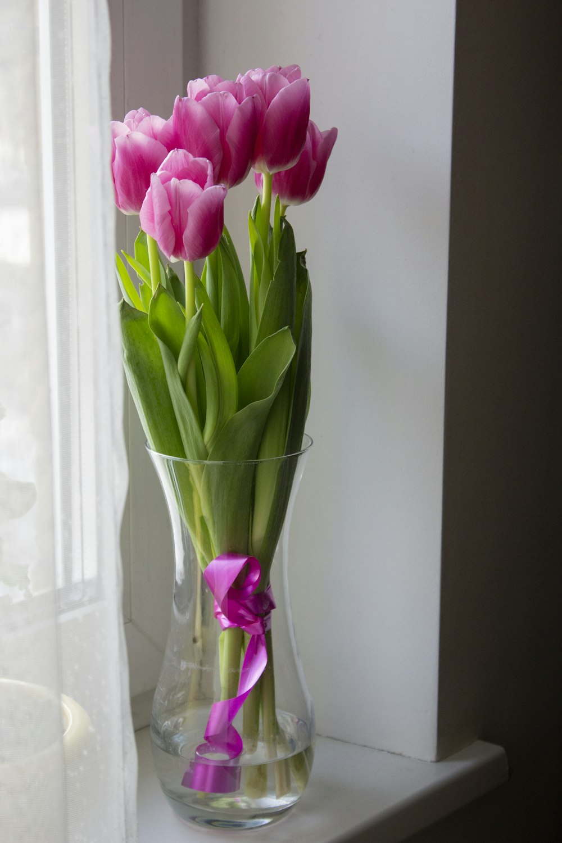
which one closer to camera, the point at (424, 451) or the bouquet of pink tulips?
the bouquet of pink tulips
What's the depth to the clear glass vase seen at (232, 652) in centimeters?
about 83cm
Report the depth value at the green leaf seen at (277, 429). In centimeters, please.
about 83cm
Work out which of the point at (187, 229) and the point at (394, 75) is closer to the camera.
the point at (187, 229)
How far from the camera would you say the purple ribbon is in centimeters?
about 83cm
The point at (431, 240) is how far from the camera in centimeters?
about 91cm
